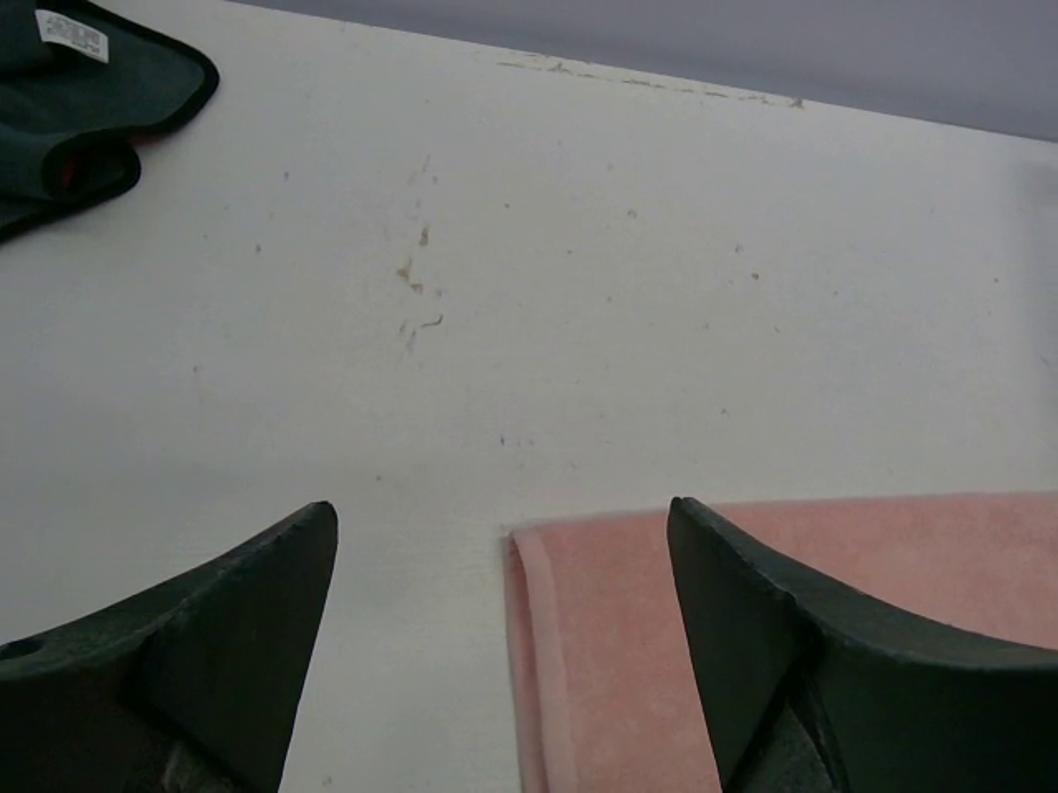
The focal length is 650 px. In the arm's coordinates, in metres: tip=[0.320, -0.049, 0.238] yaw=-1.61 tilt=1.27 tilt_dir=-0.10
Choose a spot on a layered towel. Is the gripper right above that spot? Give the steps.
Layered towel: pixel (612, 719)
Going straight down, the gripper lands at: (432, 611)
Gap right in the image ≈ 0.101 m
Gap up in the image ≈ -0.054 m
Image right, in the arm's axes = (cos(yaw), sin(yaw)) = (cos(-1.61), sin(-1.61)) = (-0.039, -0.999)
Image up, in the arm's axes = (-sin(yaw), cos(yaw)) = (0.999, -0.039)
Move = gap right × image right + gap up × image up = 0.101 × (-0.039, -0.999) + (-0.054) × (0.999, -0.039) = (-0.058, -0.099) m
New position = tip + move = (0.320, -0.049) + (-0.058, -0.099) = (0.262, -0.148) m
Distance to move = √((-0.058)² + (-0.099)²) = 0.115 m
Lined up (within 0.02 m)? 0.115 ≥ 0.02, so no
